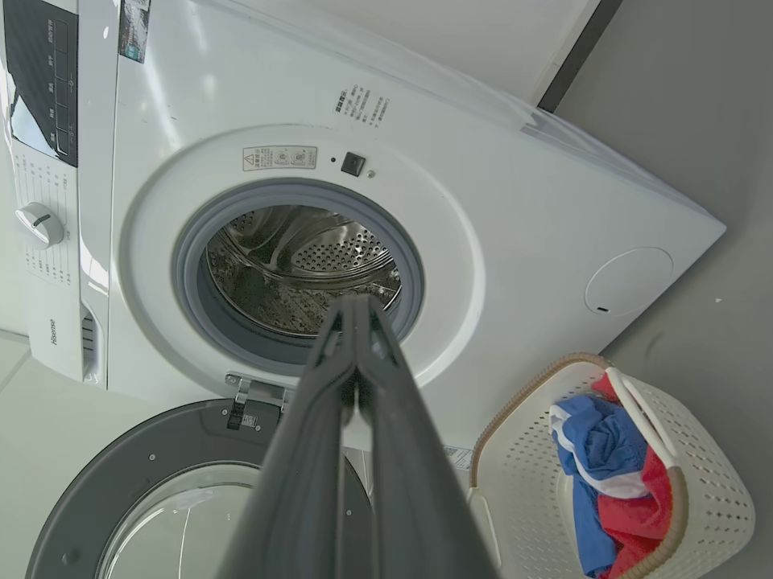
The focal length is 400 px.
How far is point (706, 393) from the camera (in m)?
0.469
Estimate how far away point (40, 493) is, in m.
1.091
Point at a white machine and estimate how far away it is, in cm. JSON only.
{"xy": [269, 167], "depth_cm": 44.2}
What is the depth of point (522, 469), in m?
0.624
